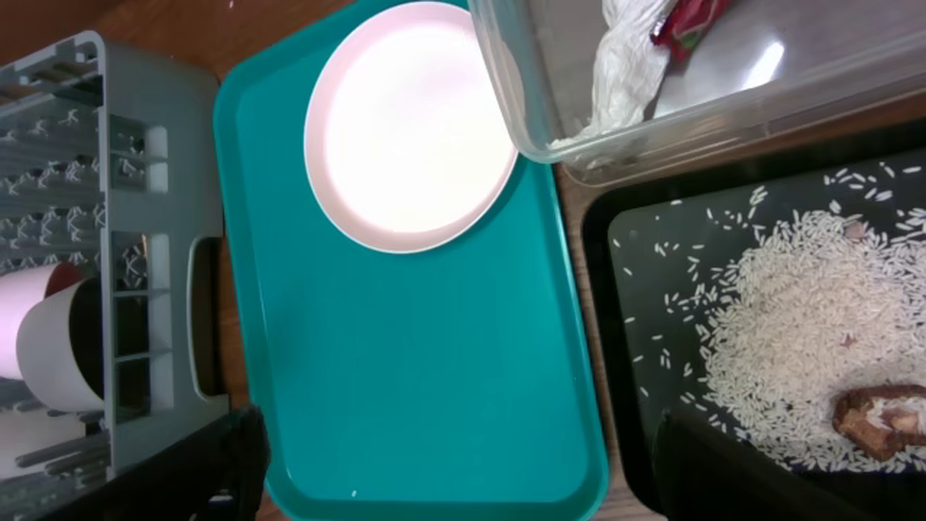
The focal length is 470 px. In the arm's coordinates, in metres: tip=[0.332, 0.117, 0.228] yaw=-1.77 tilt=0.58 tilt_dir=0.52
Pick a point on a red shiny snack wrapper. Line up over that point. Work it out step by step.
Red shiny snack wrapper: at (692, 28)
Going straight down, the gripper lands at: (600, 313)
Offset right in the picture: about 0.052 m
Offset up in the picture: about 0.166 m
Picture right, in the arm's axes = (cos(yaw), sin(yaw)) = (cos(-1.77), sin(-1.77)) = (-0.198, -0.980)
Picture up, in the arm's axes = (-sin(yaw), cos(yaw)) = (0.980, -0.198)
Move = offset right * picture right + offset up * picture up = 0.052 * (-0.198, -0.980) + 0.166 * (0.980, -0.198) = (0.152, -0.084) m
Target = tip + move = (0.332, 0.117) + (0.152, -0.084) = (0.484, 0.033) m
Length of the move = sqrt(0.152^2 + (-0.084)^2) = 0.174 m
Lined up before the move (within 0.02 m)? 0.174 >= 0.02, so no
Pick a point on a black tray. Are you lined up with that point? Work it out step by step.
Black tray: at (886, 494)
Going straight down, the gripper lands at: (600, 313)
Offset right in the picture: about 0.146 m
Offset up in the picture: about -0.087 m
Picture right, in the arm's axes = (cos(yaw), sin(yaw)) = (cos(-1.77), sin(-1.77)) = (-0.198, -0.980)
Picture up, in the arm's axes = (-sin(yaw), cos(yaw)) = (0.980, -0.198)
Move = offset right * picture right + offset up * picture up = 0.146 * (-0.198, -0.980) + (-0.087) * (0.980, -0.198) = (-0.114, -0.126) m
Target = tip + move = (0.332, 0.117) + (-0.114, -0.126) = (0.218, -0.009) m
Length of the move = sqrt((-0.114)^2 + (-0.126)^2) = 0.170 m
Lined up (within 0.02 m)? 0.170 >= 0.02, so no
